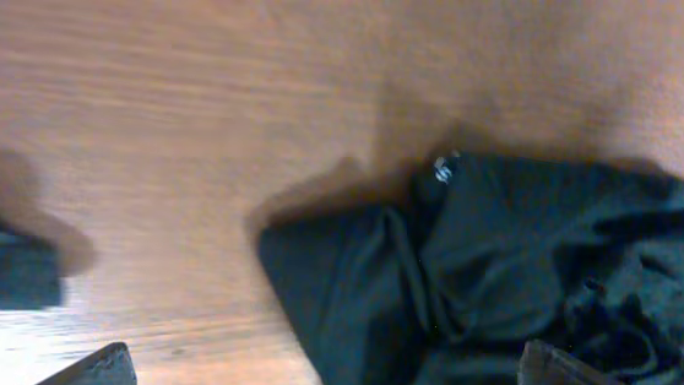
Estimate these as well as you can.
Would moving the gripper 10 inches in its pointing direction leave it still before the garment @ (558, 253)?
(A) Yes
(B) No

B

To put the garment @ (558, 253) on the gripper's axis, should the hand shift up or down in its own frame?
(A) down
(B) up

A

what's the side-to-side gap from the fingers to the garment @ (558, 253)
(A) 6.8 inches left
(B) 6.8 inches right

B

